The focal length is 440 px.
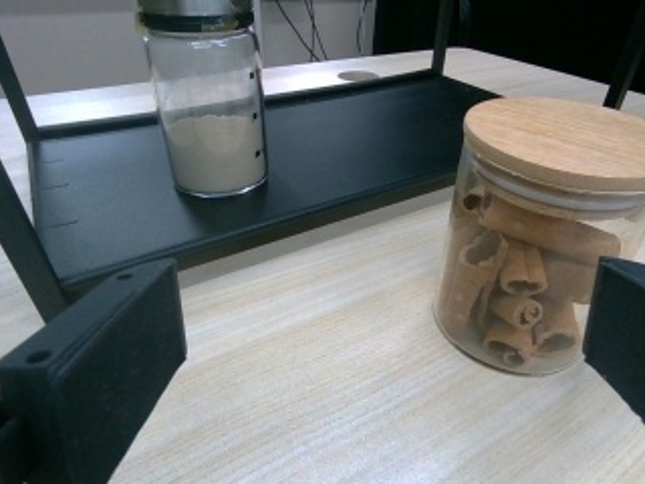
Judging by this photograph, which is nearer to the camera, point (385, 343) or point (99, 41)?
point (385, 343)

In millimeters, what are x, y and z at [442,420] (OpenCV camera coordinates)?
(43, 64, 154)

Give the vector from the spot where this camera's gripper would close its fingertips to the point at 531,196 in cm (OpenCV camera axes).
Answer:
(4.6, -2.0, 1.7)

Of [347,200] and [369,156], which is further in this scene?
[369,156]

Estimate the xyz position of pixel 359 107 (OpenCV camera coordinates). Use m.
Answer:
(0.037, -0.130, 0.420)

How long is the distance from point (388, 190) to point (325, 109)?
181 mm

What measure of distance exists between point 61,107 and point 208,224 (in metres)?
0.31

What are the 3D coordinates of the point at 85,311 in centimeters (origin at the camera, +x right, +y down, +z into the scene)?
(-4.0, 1.2, 7.6)

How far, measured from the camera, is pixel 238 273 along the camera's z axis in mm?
224

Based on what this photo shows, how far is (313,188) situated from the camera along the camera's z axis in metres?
0.28

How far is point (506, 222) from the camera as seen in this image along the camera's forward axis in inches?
5.51

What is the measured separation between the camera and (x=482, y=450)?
0.14 meters

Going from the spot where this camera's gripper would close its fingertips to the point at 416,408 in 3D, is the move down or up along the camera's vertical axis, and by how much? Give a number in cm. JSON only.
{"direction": "down", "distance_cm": 5.4}

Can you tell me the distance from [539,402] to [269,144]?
0.842ft

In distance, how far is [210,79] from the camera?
230 millimetres

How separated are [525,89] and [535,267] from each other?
455 mm

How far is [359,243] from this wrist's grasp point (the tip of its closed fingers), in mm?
134

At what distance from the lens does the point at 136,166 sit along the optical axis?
303 mm

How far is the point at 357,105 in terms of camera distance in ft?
1.39

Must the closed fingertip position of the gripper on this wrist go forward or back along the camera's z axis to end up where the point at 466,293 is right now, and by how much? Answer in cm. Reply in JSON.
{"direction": "forward", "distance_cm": 5.3}

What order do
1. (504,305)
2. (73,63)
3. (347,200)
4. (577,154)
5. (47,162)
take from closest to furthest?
1. (577,154)
2. (504,305)
3. (347,200)
4. (47,162)
5. (73,63)

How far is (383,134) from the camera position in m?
0.36

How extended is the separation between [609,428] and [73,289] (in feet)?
0.72

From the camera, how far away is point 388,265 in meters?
0.23

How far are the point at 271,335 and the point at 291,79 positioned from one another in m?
0.43

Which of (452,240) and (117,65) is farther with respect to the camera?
(117,65)

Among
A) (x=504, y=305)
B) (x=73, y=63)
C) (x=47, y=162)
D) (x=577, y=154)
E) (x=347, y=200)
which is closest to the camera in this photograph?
(x=577, y=154)
